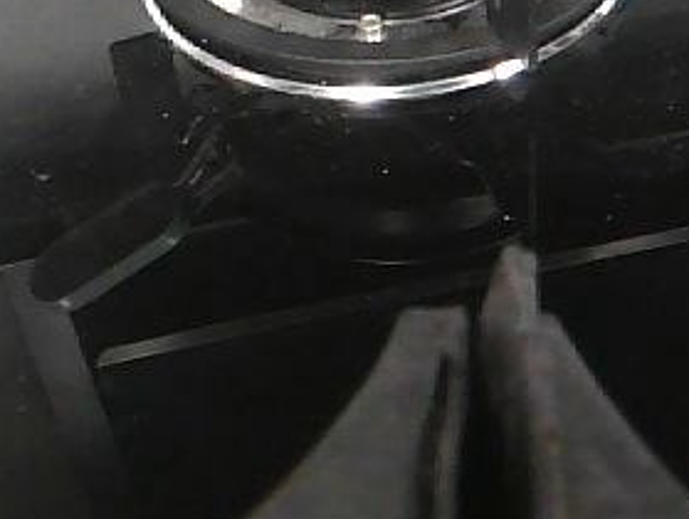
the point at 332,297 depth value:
32.4 centimetres
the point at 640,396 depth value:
29.2 centimetres
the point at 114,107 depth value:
38.9 centimetres
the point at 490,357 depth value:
11.6 centimetres
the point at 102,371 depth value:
31.7 centimetres
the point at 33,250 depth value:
34.9 centimetres
